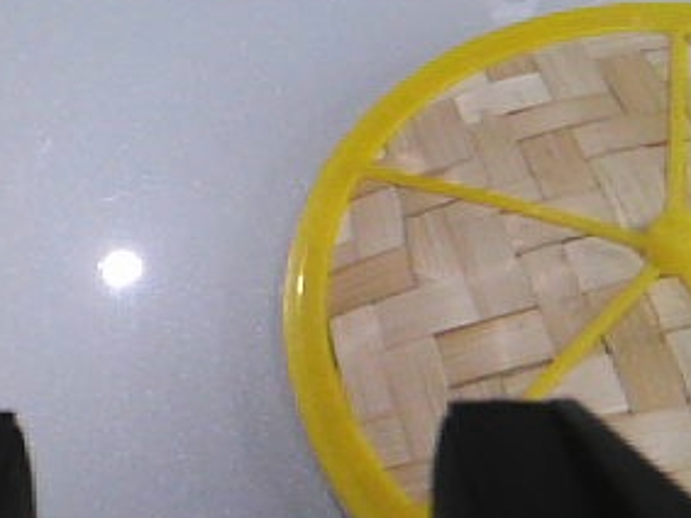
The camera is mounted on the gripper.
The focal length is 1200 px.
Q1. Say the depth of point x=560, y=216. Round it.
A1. 0.36 meters

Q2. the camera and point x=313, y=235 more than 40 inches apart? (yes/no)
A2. No

